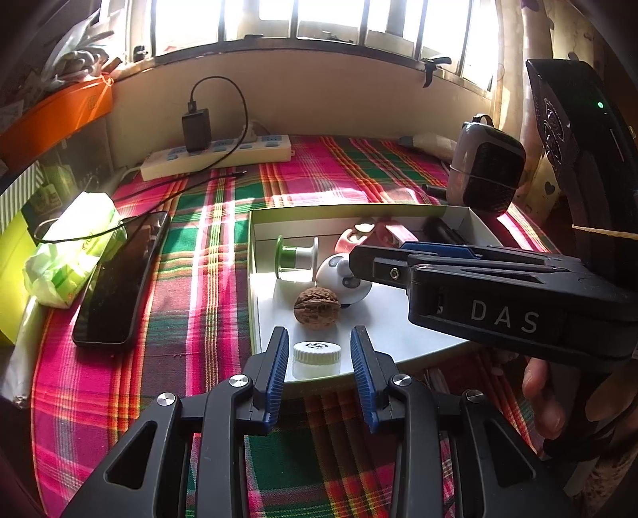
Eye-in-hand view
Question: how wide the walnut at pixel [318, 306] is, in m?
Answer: Around 0.029 m

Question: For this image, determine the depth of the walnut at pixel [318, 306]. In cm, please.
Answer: Around 15.2 cm

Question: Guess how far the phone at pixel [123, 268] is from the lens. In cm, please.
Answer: Around 17.6 cm

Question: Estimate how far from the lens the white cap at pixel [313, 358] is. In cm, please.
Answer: Around 12.1 cm

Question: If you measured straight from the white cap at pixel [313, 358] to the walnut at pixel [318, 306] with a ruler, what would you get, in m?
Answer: Around 0.039 m

